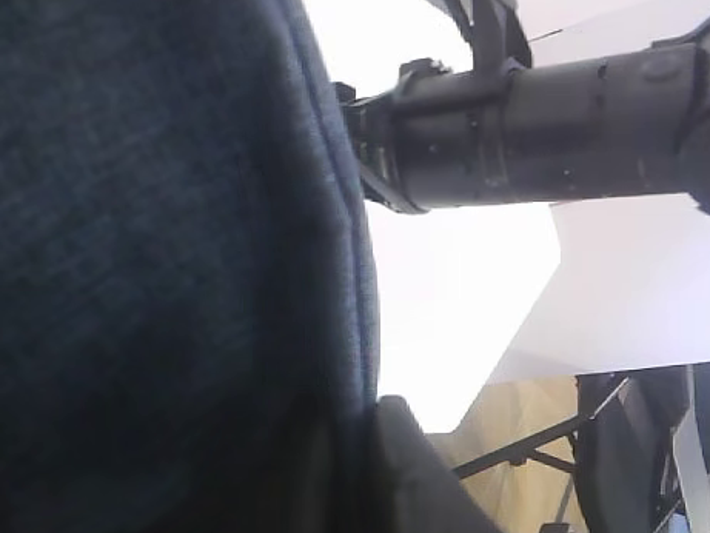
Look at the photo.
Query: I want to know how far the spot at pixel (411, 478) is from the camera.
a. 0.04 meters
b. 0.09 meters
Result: b.
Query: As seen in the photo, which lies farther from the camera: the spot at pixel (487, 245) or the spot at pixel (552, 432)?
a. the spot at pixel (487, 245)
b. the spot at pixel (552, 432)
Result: b.
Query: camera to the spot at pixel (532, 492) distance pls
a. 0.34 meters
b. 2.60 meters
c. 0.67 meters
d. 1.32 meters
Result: b.
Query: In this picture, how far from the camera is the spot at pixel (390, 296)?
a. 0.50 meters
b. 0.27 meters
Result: a.
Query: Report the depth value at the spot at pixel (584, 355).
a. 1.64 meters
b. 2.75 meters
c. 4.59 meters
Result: a.
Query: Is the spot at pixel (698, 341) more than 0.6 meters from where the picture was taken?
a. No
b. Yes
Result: b.
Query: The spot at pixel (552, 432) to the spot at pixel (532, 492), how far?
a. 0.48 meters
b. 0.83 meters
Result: b.
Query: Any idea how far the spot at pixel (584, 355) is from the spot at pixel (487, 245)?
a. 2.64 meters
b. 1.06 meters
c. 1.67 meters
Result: b.
